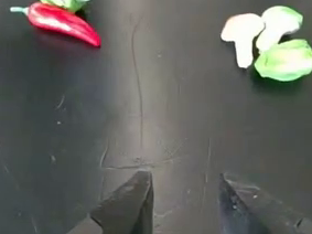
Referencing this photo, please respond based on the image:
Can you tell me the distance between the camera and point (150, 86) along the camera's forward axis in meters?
0.232

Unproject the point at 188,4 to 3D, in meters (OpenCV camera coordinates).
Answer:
(0.024, -0.083, 0.266)

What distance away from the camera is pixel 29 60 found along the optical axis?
23.8 centimetres

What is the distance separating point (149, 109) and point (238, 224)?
5.61 inches

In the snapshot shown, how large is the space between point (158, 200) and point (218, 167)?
0.133 ft

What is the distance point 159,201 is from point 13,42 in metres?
0.147

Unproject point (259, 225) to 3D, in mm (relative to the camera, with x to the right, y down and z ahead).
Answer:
(21, 23, 73)

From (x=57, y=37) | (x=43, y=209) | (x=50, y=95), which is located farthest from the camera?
(x=57, y=37)

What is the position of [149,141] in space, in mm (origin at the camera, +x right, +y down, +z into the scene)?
(-4, 15, 213)

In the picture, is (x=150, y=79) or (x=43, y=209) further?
(x=150, y=79)

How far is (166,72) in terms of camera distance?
23.8 centimetres

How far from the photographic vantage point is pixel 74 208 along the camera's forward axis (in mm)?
192

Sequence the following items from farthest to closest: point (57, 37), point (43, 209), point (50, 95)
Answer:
point (57, 37), point (50, 95), point (43, 209)

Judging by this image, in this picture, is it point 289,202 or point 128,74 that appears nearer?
point 289,202

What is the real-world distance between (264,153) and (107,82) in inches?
4.25

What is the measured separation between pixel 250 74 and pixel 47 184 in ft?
0.481

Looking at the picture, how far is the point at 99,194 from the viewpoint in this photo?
19.6cm

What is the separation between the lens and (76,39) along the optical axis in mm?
247

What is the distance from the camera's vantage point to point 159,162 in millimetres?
207

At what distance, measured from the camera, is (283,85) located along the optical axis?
23.7 cm

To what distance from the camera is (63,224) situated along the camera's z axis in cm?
18.8

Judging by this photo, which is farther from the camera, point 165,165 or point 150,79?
point 150,79

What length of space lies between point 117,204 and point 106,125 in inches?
5.51
